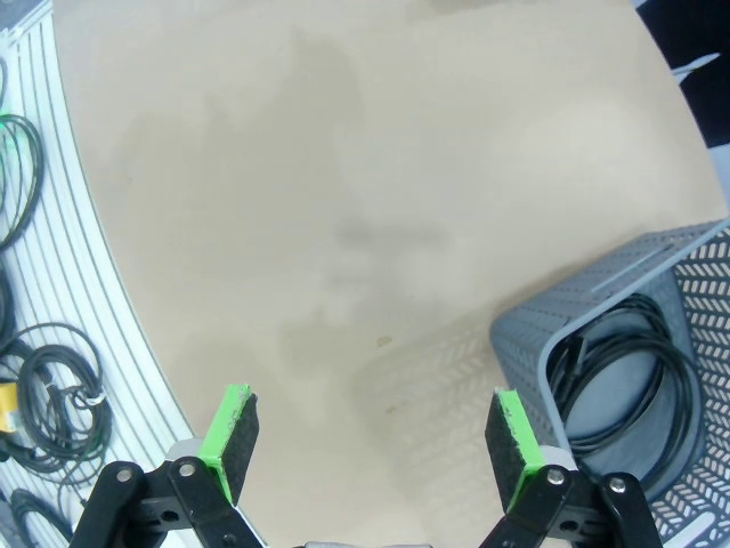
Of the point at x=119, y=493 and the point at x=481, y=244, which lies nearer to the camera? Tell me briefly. The point at x=119, y=493, by the look of it.
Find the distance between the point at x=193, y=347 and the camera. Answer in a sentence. Its depth is about 33.4 centimeters.
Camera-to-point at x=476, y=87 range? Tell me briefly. 32.0 centimeters from the camera.
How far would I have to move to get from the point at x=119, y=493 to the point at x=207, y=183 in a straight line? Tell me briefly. 29.4 centimeters
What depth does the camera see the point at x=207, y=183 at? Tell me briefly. Approximately 32.6 centimeters.
